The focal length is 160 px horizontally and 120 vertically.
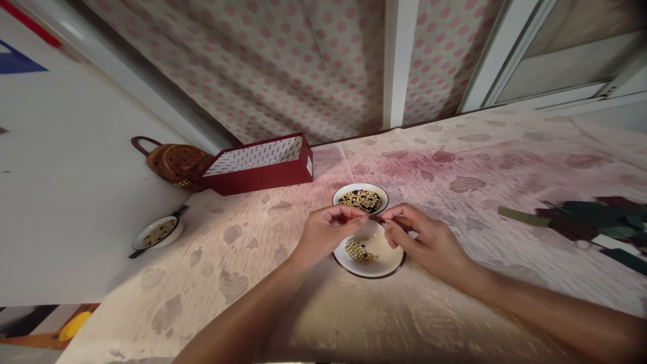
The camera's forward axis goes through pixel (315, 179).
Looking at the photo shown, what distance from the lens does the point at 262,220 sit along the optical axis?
1.318ft

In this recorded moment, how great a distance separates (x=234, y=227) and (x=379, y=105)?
29.89 inches

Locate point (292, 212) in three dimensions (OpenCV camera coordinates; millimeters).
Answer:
(-58, 109, 396)

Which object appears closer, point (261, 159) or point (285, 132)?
point (261, 159)

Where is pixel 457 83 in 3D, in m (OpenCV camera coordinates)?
(0.511, -0.463, 0.570)

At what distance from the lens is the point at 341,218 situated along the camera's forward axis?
280mm

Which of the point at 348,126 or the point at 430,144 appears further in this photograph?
the point at 348,126

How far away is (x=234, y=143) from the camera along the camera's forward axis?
34.82 inches

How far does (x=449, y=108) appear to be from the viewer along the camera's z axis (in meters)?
0.663

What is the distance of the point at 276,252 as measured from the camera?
1.070ft

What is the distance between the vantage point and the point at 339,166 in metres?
0.495

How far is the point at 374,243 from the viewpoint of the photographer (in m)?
0.283

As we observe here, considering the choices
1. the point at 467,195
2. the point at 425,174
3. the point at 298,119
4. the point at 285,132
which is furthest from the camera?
the point at 285,132

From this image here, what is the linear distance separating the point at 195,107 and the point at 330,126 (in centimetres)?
64.1

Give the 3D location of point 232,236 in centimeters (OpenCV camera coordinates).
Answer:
(-20.4, 18.6, 38.7)

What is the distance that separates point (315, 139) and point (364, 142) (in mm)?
275

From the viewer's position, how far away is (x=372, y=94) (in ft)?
1.937

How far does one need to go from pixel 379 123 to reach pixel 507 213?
604mm

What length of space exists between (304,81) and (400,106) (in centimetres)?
35.4

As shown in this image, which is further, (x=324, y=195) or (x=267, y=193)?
(x=267, y=193)

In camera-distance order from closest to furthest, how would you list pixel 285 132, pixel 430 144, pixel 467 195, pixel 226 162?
pixel 467 195, pixel 430 144, pixel 226 162, pixel 285 132

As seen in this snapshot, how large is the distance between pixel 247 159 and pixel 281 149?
0.156m

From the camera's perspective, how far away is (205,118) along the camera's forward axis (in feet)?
2.523
